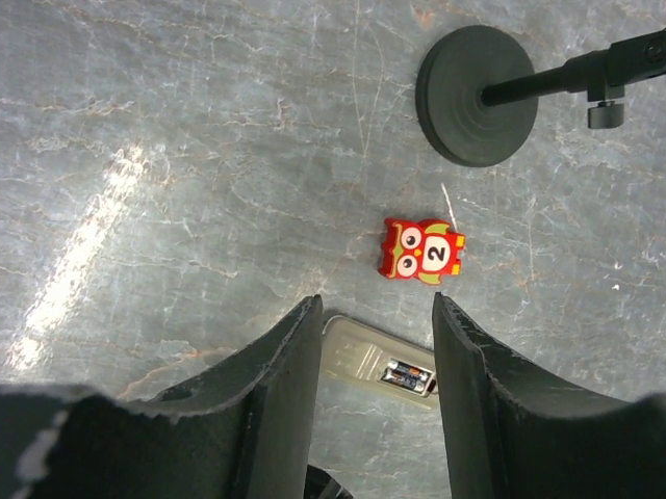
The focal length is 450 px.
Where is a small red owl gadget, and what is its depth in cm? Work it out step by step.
Pixel: (420, 244)
Edge pixels: (382, 245), (457, 254)
Apparent span = sqrt((457 - 382)^2 + (254 - 245)^2) = 76 px
True span: about 6.7 cm
Distance = focal length * true span / apparent span = 450 * 6.7 / 76 = 39.7 cm
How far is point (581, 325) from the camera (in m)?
0.487
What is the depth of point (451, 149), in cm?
37.0
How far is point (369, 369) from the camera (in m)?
0.369
